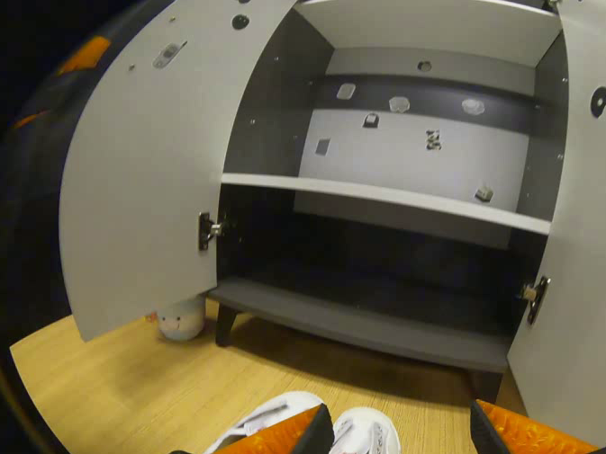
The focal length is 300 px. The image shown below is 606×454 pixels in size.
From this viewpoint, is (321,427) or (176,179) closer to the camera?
(321,427)

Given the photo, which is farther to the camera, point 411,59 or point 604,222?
point 411,59

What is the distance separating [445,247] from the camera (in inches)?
21.94

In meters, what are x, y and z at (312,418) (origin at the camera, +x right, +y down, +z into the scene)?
(-0.003, 0.104, 0.112)

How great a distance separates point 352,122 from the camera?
2.095ft

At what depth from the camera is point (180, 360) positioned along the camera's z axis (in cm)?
43.2

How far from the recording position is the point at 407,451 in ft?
0.779

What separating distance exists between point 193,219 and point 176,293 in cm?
12.8

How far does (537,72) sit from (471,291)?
0.641m

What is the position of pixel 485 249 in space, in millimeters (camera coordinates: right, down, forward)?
(382, 45, 518)

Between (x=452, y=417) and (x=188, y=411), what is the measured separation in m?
0.394

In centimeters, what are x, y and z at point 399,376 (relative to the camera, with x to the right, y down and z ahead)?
(15.0, 28.8, 40.7)

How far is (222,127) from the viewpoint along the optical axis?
16.95 inches

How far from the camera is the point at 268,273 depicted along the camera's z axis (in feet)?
1.872

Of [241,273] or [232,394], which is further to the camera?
[241,273]

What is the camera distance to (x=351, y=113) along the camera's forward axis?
0.636 m

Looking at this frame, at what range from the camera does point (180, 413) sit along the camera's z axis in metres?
0.303

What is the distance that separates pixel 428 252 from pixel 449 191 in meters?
0.163

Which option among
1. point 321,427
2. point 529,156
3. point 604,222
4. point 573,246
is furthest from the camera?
point 529,156

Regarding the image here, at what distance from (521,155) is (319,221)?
499mm

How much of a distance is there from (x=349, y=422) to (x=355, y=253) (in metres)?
0.443

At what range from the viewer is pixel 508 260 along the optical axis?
1.505 feet

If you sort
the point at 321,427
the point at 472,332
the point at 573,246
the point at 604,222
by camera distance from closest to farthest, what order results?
the point at 321,427 → the point at 604,222 → the point at 573,246 → the point at 472,332
